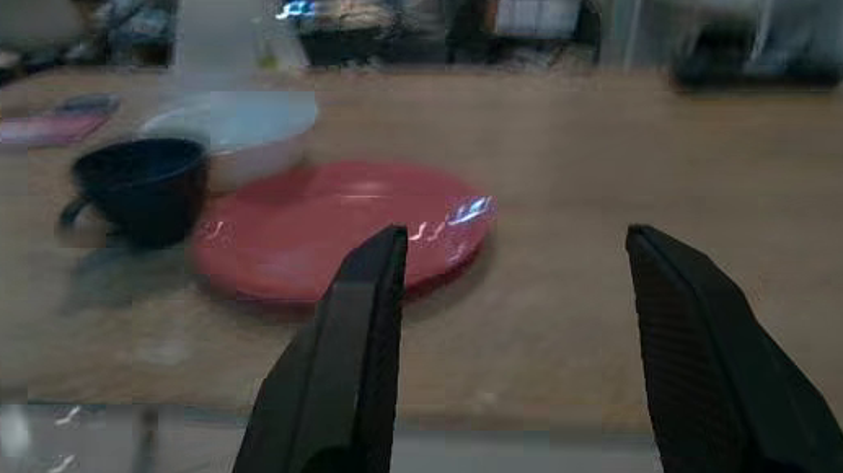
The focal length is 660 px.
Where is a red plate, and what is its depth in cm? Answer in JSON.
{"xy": [287, 209], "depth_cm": 49.4}
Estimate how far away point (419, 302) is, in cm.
38.4
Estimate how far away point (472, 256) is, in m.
0.428
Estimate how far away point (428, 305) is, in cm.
38.0
